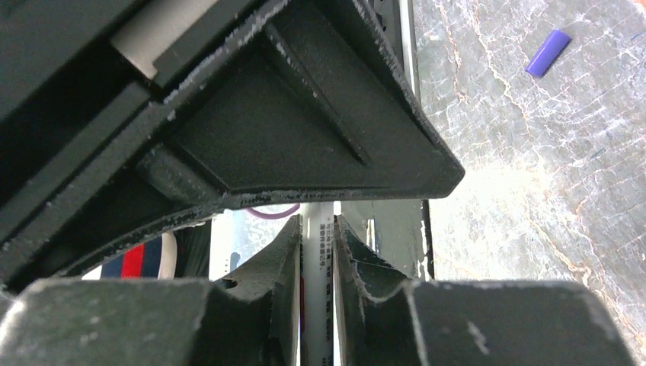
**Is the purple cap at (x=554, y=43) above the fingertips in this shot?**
yes

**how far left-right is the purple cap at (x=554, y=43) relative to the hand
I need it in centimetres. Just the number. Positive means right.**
16.5

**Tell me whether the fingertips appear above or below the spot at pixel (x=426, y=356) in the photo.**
above

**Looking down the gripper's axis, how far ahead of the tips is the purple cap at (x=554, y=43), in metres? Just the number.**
0.139

